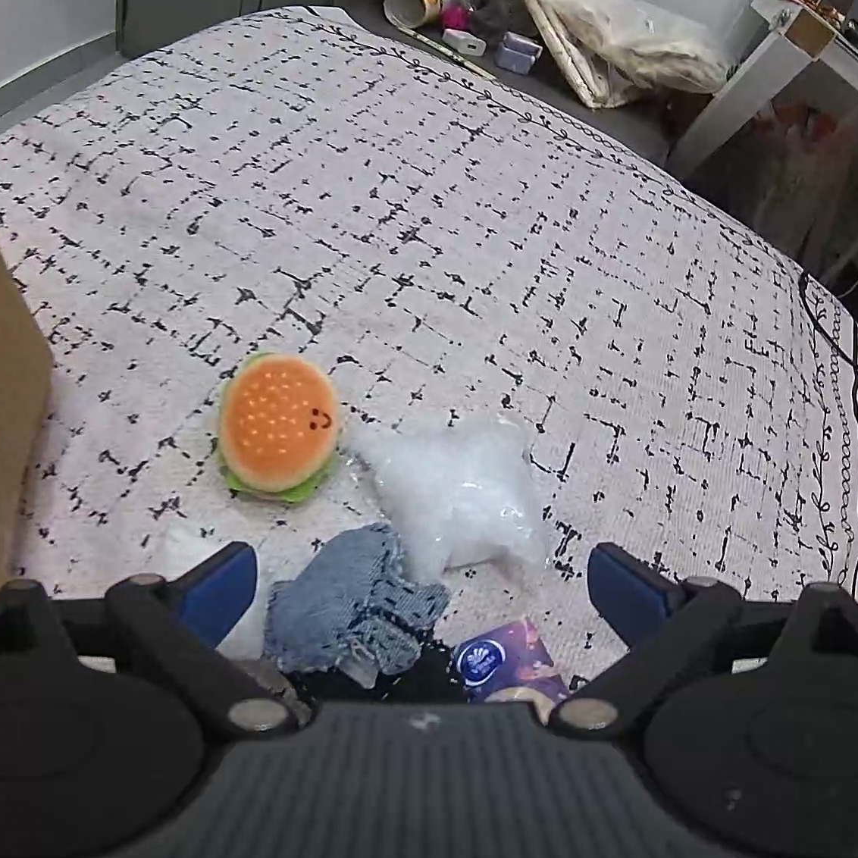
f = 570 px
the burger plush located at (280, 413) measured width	4.9 cm
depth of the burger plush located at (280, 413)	21.7 cm
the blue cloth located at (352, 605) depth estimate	17.6 cm
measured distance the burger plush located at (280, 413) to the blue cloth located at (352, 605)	8.2 cm
